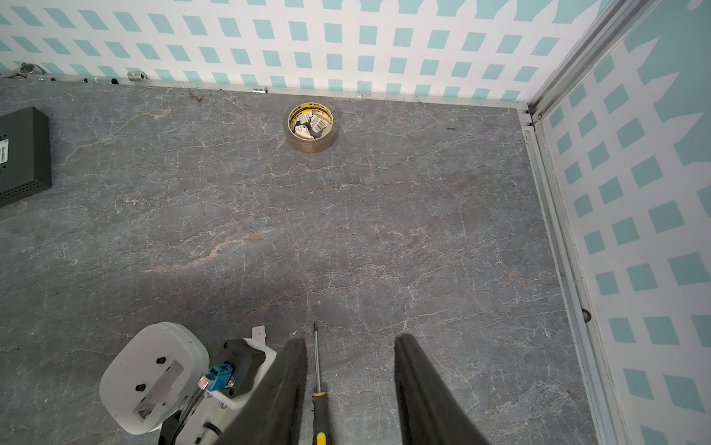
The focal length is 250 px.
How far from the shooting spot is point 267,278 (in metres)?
0.37

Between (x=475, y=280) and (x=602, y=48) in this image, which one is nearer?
(x=475, y=280)

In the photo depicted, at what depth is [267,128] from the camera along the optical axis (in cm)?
47.5

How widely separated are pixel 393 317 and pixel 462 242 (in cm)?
15.9

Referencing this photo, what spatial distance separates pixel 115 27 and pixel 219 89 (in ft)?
0.62

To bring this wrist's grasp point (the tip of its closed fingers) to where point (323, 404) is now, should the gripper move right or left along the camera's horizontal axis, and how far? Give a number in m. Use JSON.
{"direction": "left", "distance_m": 0.033}

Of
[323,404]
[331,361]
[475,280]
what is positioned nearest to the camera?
[323,404]

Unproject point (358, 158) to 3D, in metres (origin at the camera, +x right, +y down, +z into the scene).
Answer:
(0.015, -0.098, 0.456)

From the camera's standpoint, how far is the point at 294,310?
0.35 metres

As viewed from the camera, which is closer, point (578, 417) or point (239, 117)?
point (578, 417)

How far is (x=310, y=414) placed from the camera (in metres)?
0.31

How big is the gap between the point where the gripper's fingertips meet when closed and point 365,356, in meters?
0.27

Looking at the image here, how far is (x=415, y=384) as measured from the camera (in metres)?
0.07

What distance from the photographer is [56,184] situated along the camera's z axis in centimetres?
41.4

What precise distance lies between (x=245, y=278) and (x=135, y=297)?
152 millimetres

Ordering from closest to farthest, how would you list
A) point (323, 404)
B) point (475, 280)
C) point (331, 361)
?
point (323, 404) → point (331, 361) → point (475, 280)

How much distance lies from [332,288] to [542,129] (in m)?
0.52

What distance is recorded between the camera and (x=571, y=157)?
448 millimetres

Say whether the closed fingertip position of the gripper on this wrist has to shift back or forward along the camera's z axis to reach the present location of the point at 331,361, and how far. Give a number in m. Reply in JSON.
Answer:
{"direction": "forward", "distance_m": 0.234}

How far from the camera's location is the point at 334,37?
455 mm

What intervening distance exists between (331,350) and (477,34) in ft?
1.76

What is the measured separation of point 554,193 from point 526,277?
0.18 m

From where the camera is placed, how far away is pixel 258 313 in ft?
1.15

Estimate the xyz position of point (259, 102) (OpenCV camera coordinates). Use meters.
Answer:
(-0.182, -0.209, 0.497)

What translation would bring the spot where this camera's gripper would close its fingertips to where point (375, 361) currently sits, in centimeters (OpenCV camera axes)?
(3.3, 13.0, 23.6)

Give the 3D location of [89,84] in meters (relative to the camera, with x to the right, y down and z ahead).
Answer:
(-0.525, -0.245, 0.498)

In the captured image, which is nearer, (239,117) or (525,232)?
(525,232)
